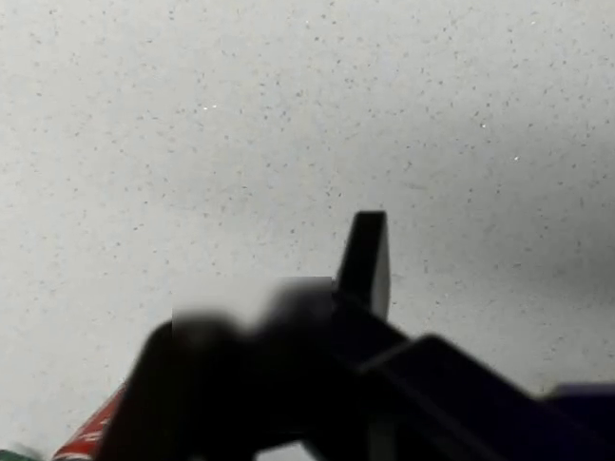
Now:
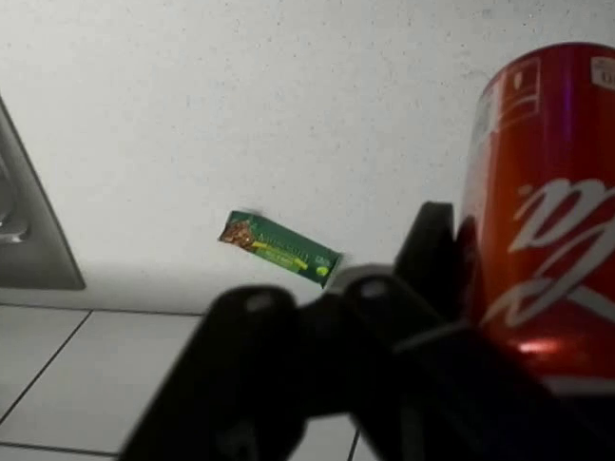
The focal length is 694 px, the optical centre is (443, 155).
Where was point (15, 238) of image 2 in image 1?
out of view
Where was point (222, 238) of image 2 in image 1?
out of view
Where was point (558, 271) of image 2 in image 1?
moved
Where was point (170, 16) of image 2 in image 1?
out of view
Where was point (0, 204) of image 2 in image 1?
out of view
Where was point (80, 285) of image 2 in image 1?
out of view
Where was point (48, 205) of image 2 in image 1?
out of view
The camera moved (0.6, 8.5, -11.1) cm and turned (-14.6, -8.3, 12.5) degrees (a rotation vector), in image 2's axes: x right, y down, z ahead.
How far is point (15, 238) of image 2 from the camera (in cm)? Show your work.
In image 1: out of view, so can't triangulate
Depth by eye ≈ 85.8 cm
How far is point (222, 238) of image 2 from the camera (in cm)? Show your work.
In image 1: out of view, so can't triangulate
Depth by eye ≈ 78.3 cm
